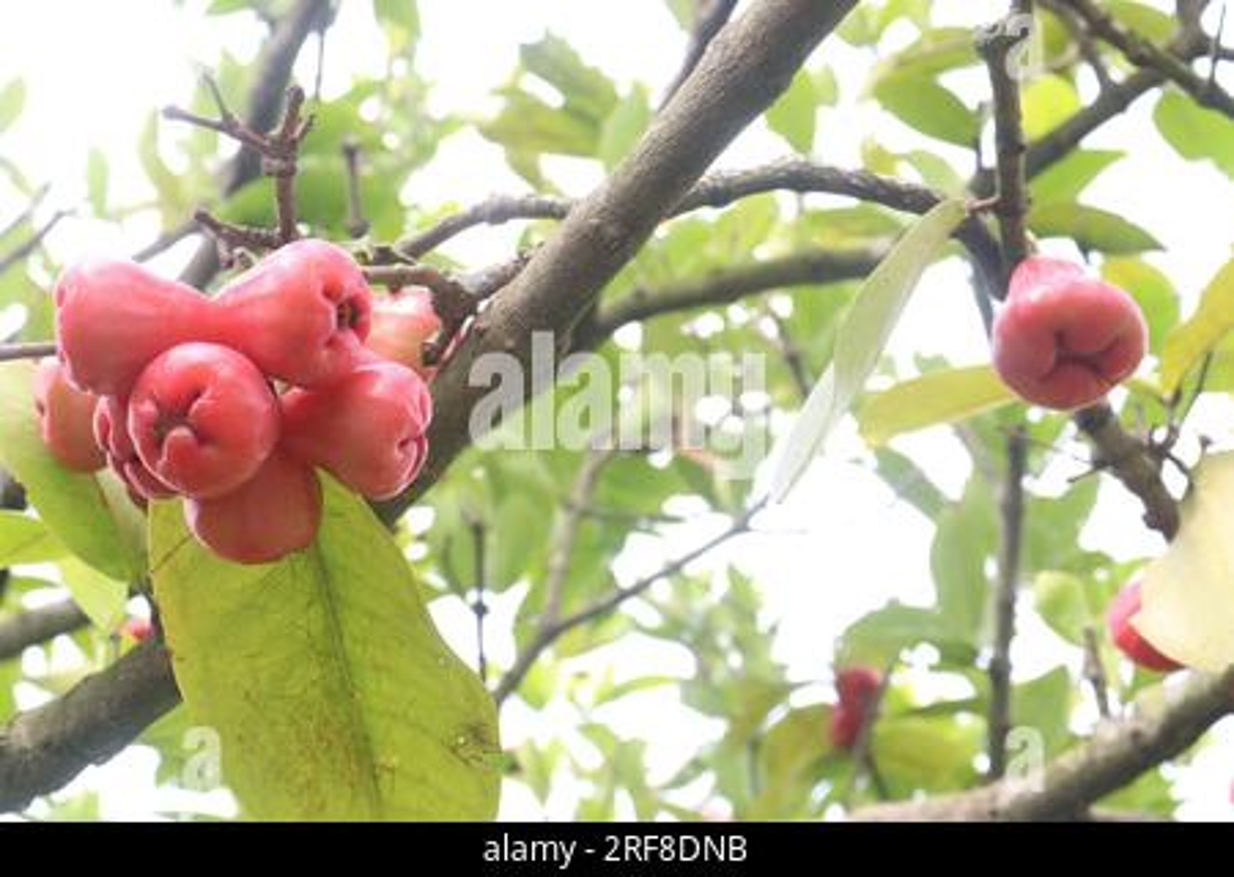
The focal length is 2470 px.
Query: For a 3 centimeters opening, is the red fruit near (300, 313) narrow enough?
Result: No.
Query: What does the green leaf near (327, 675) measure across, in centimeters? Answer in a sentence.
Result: From the image, the width of the green leaf near (327, 675) is estimated at 9 centimeters.
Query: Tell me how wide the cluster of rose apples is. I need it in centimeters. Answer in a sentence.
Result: To grasp the cluster of rose apples, the gripper must open about 12 centimeters.
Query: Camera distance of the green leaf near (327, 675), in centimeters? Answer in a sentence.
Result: The z-distance from the camera to the green leaf near (327, 675) is 78 centimeters.
